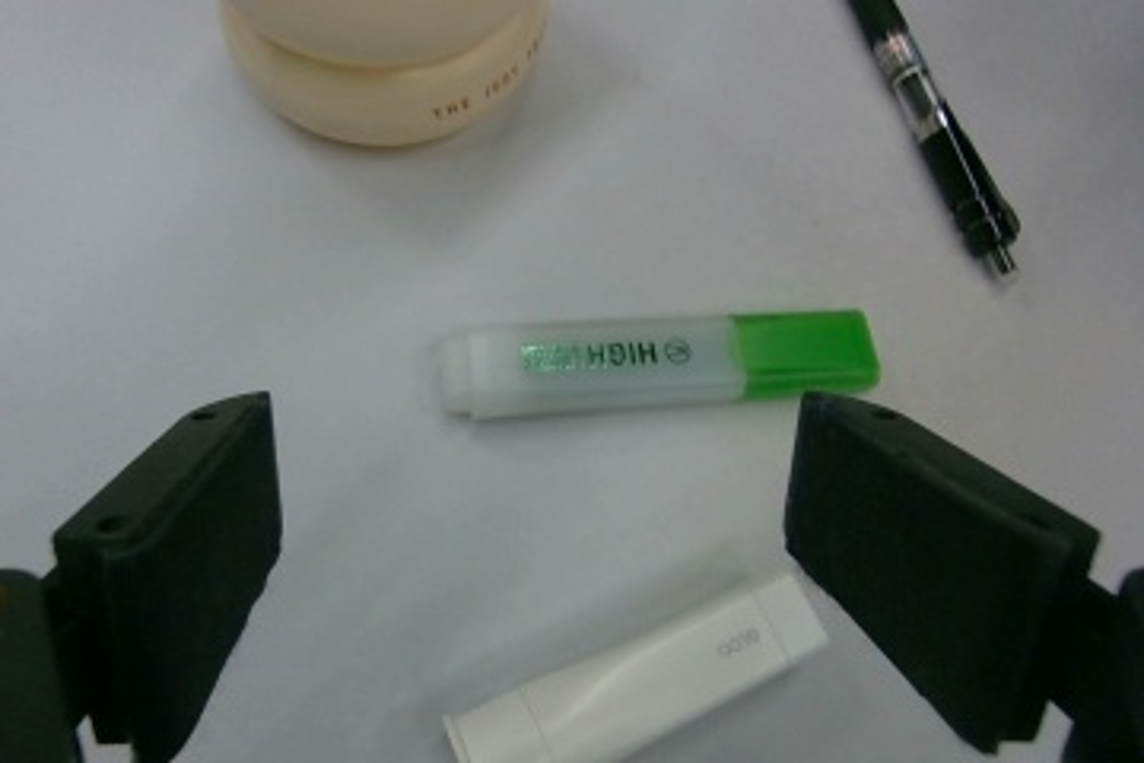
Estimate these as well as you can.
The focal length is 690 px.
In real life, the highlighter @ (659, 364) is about 12.0 cm long.
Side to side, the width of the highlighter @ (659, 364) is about 2.4 cm.
